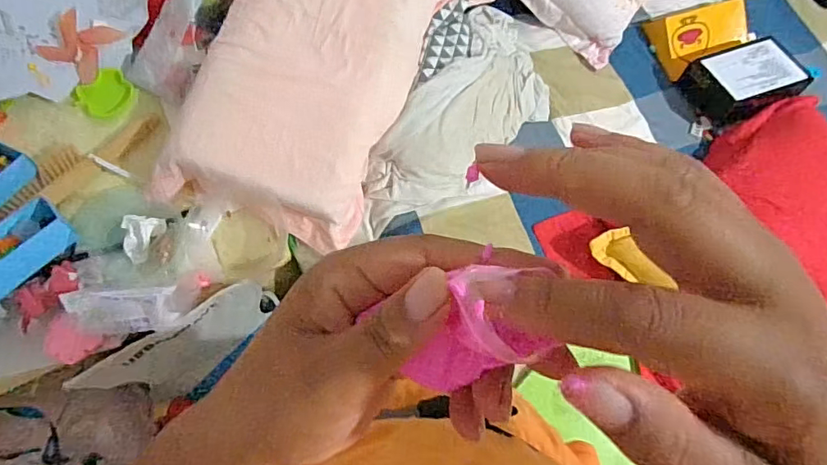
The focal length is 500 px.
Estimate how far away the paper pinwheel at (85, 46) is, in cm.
96.4
